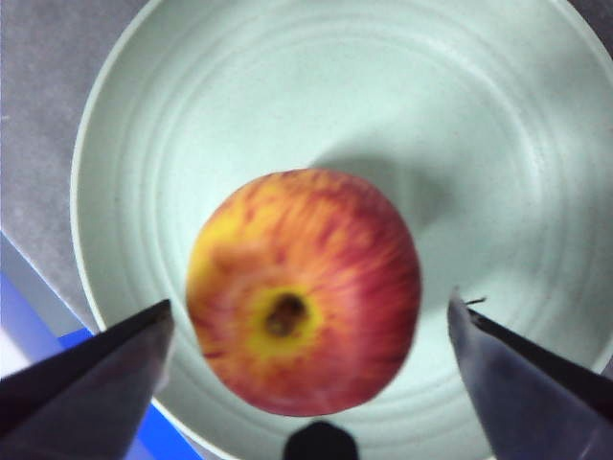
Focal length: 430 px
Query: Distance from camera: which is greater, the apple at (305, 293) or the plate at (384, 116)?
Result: I'd go with the plate.
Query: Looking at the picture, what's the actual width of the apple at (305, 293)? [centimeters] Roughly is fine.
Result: About 6 centimeters.
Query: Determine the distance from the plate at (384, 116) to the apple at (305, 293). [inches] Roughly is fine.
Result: It's about 3 inches.
